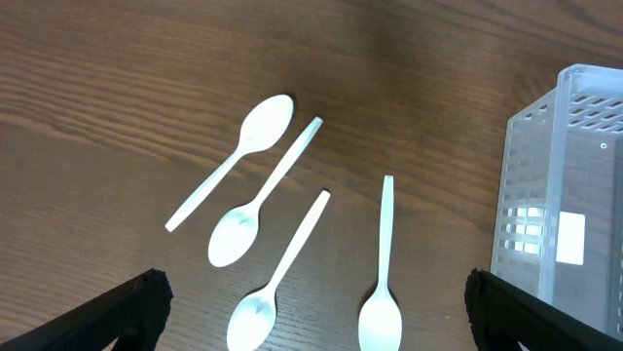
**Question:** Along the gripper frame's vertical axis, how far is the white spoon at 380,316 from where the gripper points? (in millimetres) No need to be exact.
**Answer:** Down 165mm

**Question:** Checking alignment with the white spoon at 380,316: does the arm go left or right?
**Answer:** Right

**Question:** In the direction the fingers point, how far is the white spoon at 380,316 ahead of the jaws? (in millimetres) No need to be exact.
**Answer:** ~128mm

